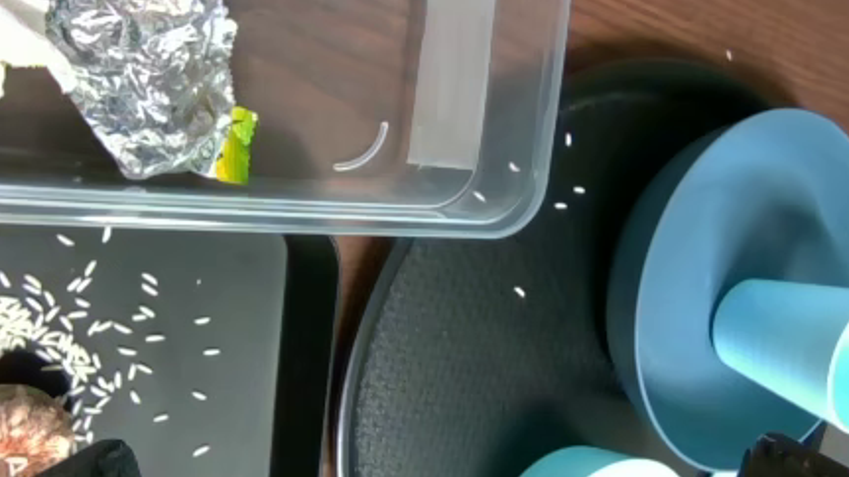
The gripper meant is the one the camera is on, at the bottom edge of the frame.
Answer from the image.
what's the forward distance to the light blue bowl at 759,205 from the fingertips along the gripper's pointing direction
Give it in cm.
~29.6 cm
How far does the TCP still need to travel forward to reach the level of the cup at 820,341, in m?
~0.199 m
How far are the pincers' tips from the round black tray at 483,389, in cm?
~23.6 cm
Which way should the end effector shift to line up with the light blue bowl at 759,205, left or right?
Right
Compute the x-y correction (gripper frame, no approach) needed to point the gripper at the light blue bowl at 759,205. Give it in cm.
Right by 19.7 cm; down by 8.0 cm
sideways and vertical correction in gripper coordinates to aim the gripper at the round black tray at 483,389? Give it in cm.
Right by 2.2 cm; down by 13.7 cm
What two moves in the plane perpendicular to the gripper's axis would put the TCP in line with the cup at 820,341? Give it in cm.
Right by 19.3 cm; down by 11.4 cm
